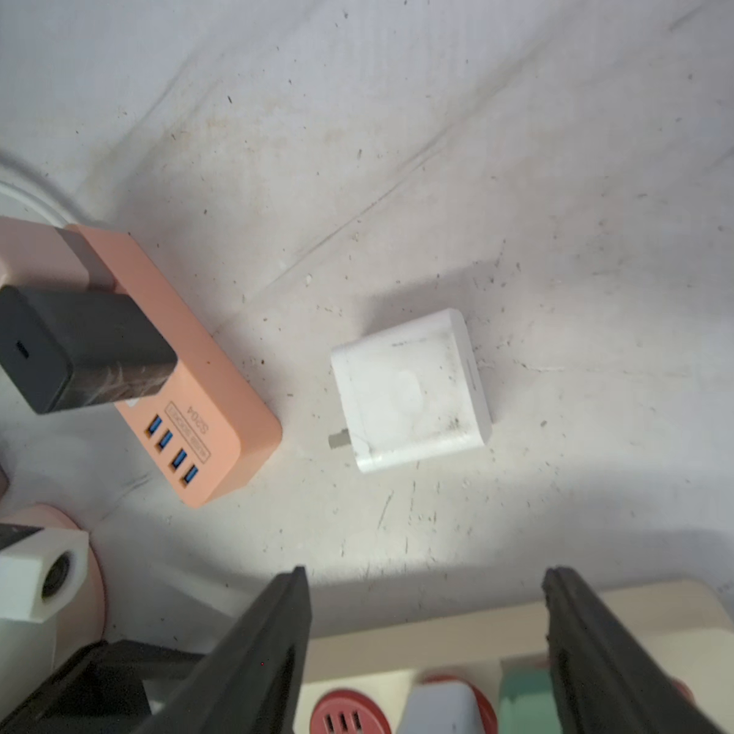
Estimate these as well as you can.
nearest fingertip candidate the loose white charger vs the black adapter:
loose white charger
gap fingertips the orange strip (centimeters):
15.6
